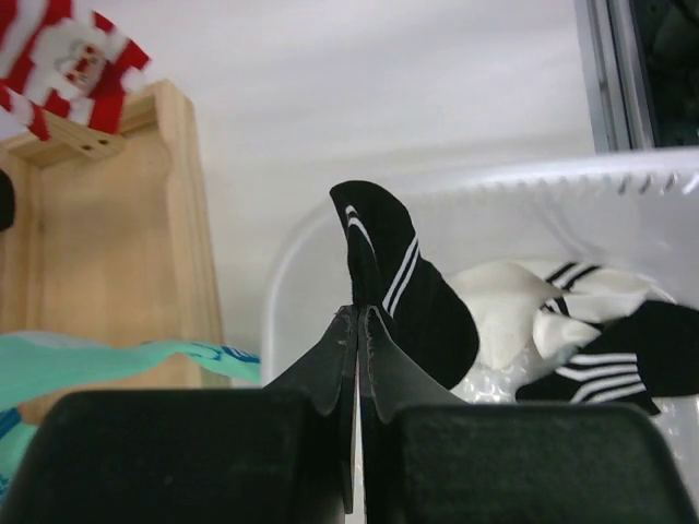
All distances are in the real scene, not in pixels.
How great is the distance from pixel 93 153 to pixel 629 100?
0.594 meters

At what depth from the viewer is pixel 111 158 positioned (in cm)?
52.6

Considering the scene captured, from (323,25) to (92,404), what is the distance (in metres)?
0.552

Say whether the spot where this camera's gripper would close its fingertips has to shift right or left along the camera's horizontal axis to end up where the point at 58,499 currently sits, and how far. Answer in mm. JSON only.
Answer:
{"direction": "left", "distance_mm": 22}

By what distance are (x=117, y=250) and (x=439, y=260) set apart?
36.9 centimetres

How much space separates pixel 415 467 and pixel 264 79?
53.9 cm

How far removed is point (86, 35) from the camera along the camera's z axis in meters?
0.317

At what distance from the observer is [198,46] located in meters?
0.540

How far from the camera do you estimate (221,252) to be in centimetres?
46.7

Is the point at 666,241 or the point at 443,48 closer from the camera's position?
the point at 666,241

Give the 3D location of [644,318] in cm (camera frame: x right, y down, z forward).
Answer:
(22.9, 4.4, 33.3)

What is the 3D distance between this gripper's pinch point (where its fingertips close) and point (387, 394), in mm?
75

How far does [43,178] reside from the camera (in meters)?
0.544

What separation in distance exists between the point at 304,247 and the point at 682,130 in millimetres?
352

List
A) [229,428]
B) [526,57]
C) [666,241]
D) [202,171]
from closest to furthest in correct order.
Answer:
[229,428] < [666,241] < [526,57] < [202,171]

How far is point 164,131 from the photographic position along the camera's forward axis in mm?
459

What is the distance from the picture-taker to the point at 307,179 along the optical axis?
463 millimetres

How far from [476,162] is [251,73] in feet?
0.952

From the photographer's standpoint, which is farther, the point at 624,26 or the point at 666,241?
the point at 624,26

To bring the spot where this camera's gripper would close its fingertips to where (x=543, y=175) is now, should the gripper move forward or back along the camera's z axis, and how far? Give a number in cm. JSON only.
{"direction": "forward", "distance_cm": 10.5}

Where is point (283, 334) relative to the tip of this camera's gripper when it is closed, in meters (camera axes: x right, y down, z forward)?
(-0.050, 0.030, 0.143)

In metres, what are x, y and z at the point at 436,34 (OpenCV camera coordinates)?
(0.089, -0.251, 0.466)

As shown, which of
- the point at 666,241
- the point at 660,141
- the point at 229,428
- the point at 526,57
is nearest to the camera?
the point at 229,428

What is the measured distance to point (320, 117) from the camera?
18.73 inches

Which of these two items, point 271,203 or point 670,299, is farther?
point 271,203

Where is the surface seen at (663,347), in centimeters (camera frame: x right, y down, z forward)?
(23.9, 6.6, 32.7)

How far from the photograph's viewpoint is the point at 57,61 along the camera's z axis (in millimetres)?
307
